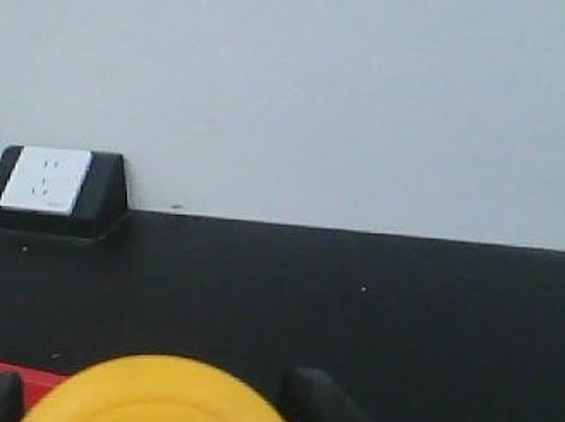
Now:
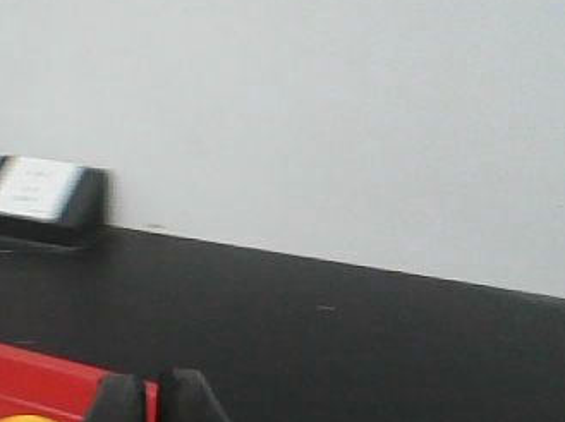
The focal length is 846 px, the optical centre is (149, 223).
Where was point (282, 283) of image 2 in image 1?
[311, 262]
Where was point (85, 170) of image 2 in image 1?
[98, 157]
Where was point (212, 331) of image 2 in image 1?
[243, 326]
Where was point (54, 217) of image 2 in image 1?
[71, 209]
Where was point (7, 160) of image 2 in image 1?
[20, 151]
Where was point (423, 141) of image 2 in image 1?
[449, 103]
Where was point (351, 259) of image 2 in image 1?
[380, 228]
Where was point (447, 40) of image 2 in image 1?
out of view
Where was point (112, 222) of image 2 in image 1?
[131, 205]
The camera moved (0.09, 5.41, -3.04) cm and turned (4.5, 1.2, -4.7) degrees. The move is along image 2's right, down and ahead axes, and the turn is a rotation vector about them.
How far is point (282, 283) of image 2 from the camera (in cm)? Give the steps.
In image 1: (311, 262)
Lens distortion: small
Without the rotation = (311, 262) rotated by (-4.5, -1.2, 4.7) degrees = (287, 341)
Shift in y = 341 − 283 = 58 px
Pixels from centre = 341 − 223 = 118 px
Depth = (focal length × move down − pixels from centre × move ahead) ÷ shift = (846 × 5.41 − 118 × (-3.04)) ÷ 58 = (4576.86 − (-358.72)) ÷ 58 = 4935.58 ÷ 58 = 85.1 cm
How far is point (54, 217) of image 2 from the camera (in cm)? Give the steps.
In image 1: (71, 209)
Lens distortion: small
Without the rotation = (71, 209) rotated by (-4.5, -1.2, 4.7) degrees = (52, 268)
Shift in y = 268 − 217 = 51 px
Pixels from centre = 268 − 223 = 45 px
Depth = (focal length × move down − pixels from centre × move ahead) ÷ shift = (846 × 5.41 − 45 × (-3.04)) ÷ 51 = (4576.86 − (-136.8)) ÷ 51 = 4713.66 ÷ 51 = 92.4 cm
